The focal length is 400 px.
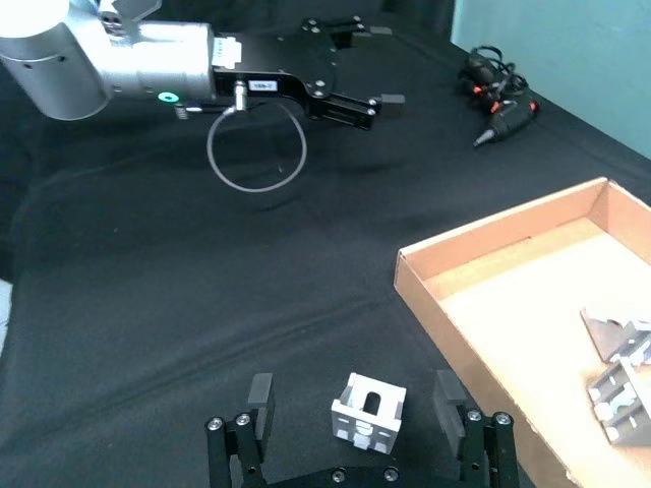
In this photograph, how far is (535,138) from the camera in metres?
0.443

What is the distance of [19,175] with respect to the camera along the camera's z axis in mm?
408

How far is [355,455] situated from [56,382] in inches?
7.71

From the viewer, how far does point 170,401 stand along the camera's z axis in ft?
0.814

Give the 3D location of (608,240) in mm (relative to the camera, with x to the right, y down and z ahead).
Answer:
(239, -4, 334)

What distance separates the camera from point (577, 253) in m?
0.325

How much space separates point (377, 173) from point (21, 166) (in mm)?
374

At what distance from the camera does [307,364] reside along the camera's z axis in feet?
0.866

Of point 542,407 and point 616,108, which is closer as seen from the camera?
point 542,407

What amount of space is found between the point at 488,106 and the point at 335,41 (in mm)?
226

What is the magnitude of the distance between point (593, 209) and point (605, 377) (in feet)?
0.579

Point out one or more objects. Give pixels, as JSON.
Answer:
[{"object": "angle iron", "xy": [368, 409]}]

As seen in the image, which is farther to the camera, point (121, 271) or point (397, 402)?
point (121, 271)

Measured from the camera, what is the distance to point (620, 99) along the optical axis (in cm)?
69.1

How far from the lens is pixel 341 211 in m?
0.364

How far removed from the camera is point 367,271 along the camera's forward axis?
0.317 m

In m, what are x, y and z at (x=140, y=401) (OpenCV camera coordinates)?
(-0.115, 0.098, 0.248)

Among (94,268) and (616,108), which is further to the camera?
(616,108)
